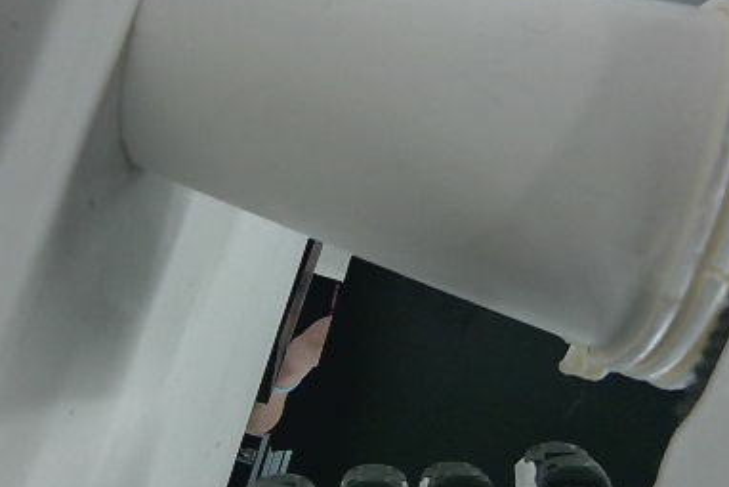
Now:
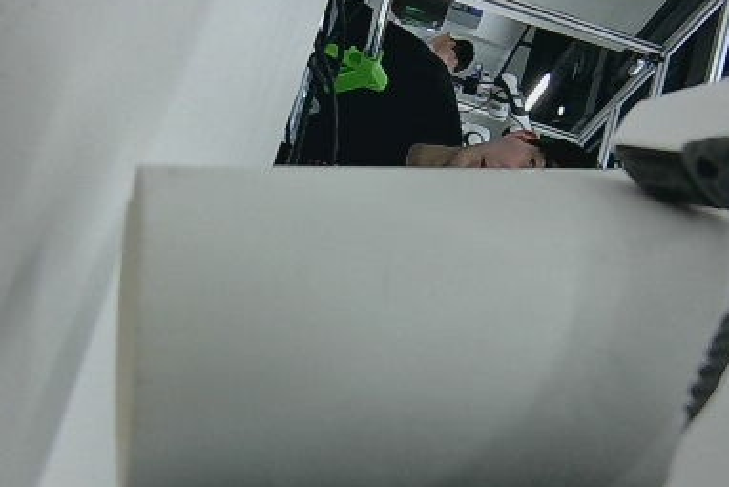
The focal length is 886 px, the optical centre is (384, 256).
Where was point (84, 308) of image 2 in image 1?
[197, 218]
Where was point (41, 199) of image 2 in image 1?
hidden
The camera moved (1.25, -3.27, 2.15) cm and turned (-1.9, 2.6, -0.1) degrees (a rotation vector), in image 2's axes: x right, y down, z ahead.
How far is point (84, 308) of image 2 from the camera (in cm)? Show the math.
In image 1: (197, 218)
Lens distortion: small
Without the rotation = (197, 218) rotated by (1.9, -2.6, 0.1) degrees = (154, 188)
Shift in y = 188 − 308 = -120 px
Pixels from centre = 188 − 256 = -68 px
Depth = (focal length × move down − pixels from centre × move ahead) ÷ shift = (886 × (-3.27) − (-68) × 2.15) ÷ (-120) = (-2897.22 − (-146.2)) ÷ (-120) = -2751.02 ÷ (-120) = 22.9 cm
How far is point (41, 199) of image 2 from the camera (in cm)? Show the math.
In image 1: hidden, so can't triangulate
Depth by eye ≈ 17.7 cm
